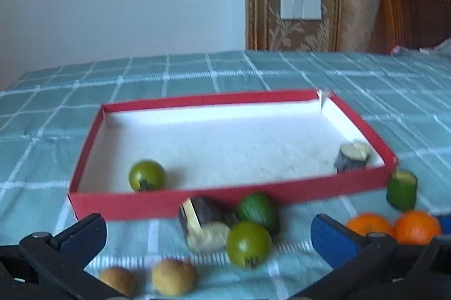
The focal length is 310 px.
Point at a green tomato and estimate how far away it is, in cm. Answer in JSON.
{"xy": [147, 174], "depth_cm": 27.4}
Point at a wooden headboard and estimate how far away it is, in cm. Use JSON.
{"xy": [421, 9], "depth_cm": 114.5}
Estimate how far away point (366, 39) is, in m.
1.215
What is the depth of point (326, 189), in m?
0.271
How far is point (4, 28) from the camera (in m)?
0.737
